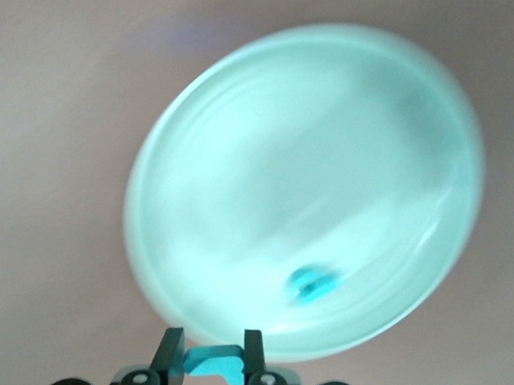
I'm curious how wide the green plate at column 248, row 177 is. Answer in millimetres. -> 232 millimeters
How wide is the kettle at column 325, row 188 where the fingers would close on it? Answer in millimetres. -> Not in frame
